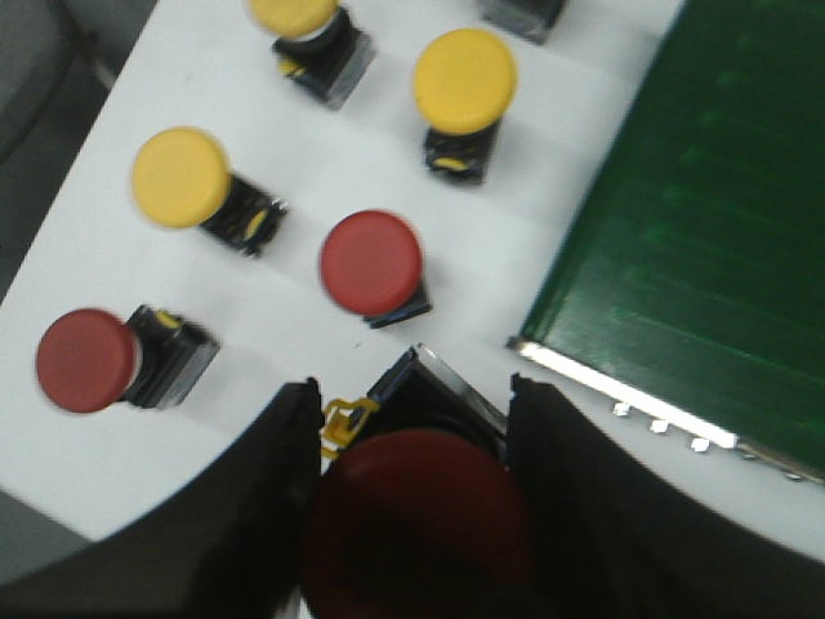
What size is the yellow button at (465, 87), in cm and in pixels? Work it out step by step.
Physical span ≈ 3.8 cm
Opposite edges: (465, 29), (465, 133)
Span in pixels = 133 − 29 = 104 px
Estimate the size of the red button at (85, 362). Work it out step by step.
Physical span ≈ 3.8 cm
Opposite edges: (85, 308), (85, 412)
Span in pixels = 412 − 308 = 104 px
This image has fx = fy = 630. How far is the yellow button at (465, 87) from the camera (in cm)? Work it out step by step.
Distance = focal length × physical span ÷ span in pixels = 630 × 3.8 ÷ 104 = 23.0 cm
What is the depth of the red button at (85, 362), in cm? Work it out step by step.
Distance = focal length × physical span ÷ span in pixels = 630 × 3.8 ÷ 104 = 23.0 cm
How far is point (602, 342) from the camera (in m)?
0.221
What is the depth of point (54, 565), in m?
0.060
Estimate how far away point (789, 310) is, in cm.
21.6
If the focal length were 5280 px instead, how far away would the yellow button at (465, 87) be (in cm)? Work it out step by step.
Distance = focal length × physical span ÷ span in pixels = 5280 × 3.8 ÷ 104 = 192.9 cm
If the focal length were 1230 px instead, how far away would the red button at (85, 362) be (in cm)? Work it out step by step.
Distance = focal length × physical span ÷ span in pixels = 1230 × 3.8 ÷ 104 = 44.9 cm
